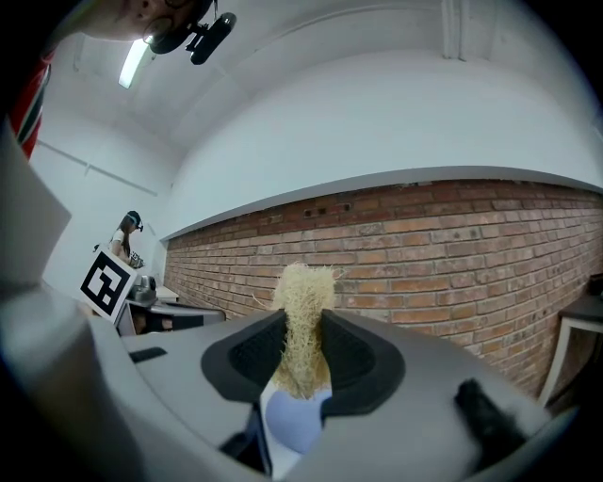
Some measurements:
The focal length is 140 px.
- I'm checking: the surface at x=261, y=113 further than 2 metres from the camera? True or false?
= False.
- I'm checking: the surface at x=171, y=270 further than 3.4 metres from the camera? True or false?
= False.
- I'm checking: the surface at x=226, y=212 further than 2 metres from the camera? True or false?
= False.
